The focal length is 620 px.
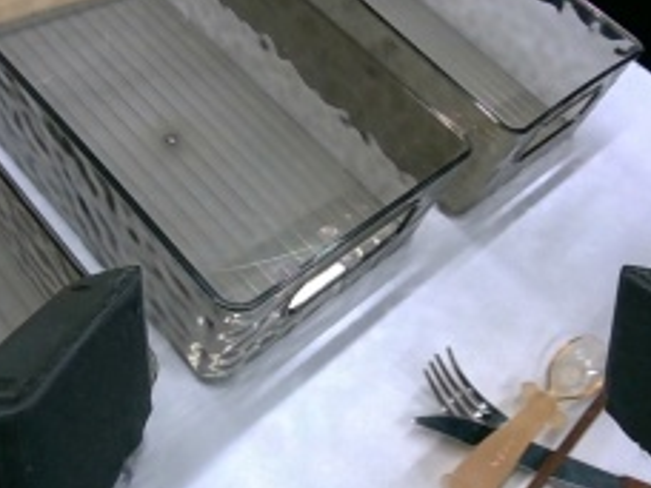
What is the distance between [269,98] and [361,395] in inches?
7.62

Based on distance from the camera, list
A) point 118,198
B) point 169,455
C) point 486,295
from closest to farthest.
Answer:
1. point 118,198
2. point 169,455
3. point 486,295

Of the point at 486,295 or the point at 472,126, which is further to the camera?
the point at 486,295

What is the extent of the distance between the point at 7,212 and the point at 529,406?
0.811ft

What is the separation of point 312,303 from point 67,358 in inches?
8.53

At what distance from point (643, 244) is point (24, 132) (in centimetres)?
36.8

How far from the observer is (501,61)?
46.5 cm

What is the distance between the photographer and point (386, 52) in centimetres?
33.7

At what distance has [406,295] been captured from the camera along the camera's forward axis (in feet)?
1.090

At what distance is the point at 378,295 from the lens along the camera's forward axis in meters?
0.328

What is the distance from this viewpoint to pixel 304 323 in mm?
307

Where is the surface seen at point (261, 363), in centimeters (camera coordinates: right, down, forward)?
(-3.0, 5.6, 29.0)

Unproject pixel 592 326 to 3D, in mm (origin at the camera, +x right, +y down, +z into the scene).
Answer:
(153, 48, 353)

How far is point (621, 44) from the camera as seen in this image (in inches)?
15.64

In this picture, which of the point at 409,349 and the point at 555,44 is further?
the point at 555,44

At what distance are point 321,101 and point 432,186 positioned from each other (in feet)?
0.347

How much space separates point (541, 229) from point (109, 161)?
0.843ft

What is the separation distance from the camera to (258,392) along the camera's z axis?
281mm

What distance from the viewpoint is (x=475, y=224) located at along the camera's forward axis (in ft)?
1.228

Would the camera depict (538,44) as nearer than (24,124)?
No

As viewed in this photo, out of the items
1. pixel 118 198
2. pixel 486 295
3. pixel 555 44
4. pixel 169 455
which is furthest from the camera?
pixel 555 44

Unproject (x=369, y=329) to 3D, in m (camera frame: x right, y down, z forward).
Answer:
(0.023, 0.044, 0.314)

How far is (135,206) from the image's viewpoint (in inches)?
9.12
